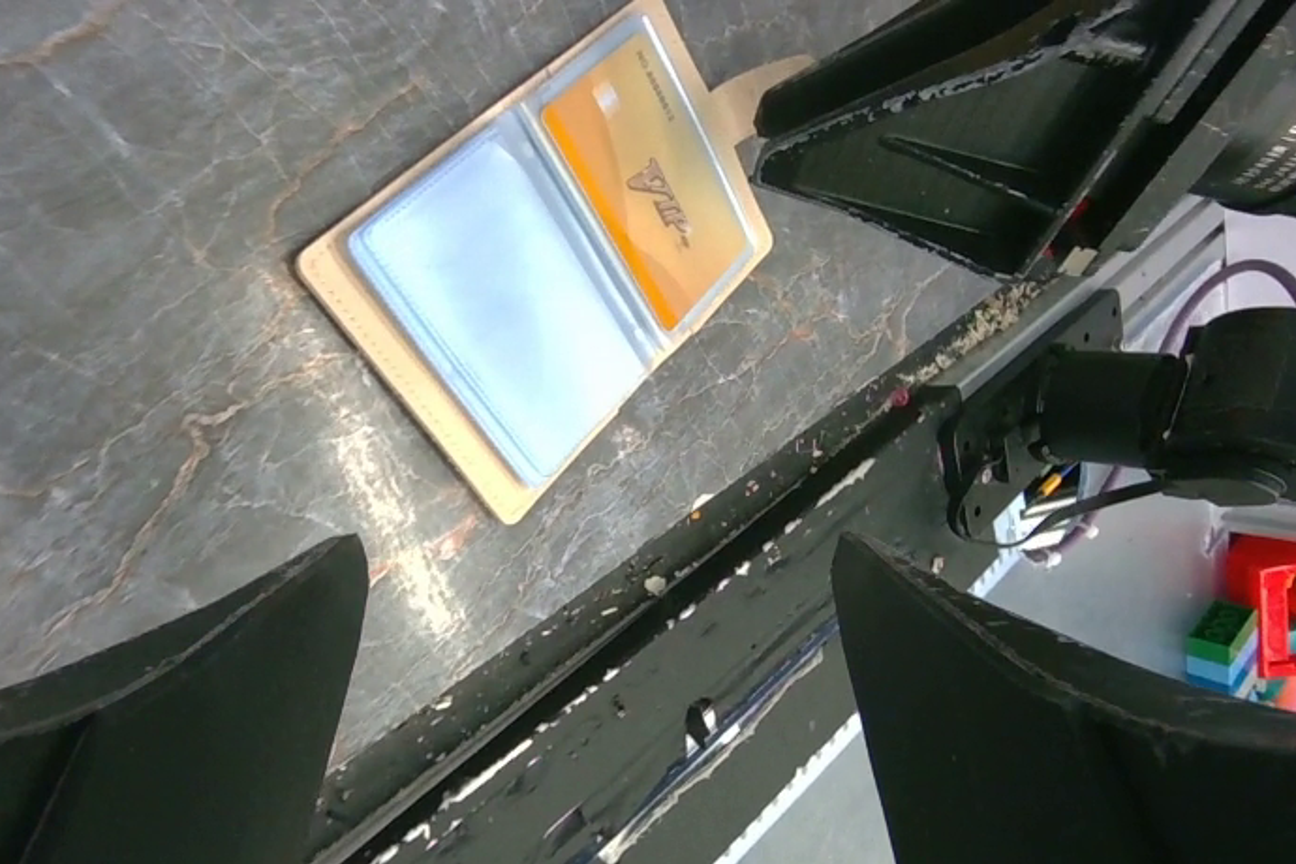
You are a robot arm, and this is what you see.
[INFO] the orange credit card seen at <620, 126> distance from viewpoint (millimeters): 266
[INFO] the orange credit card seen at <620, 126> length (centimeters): 8
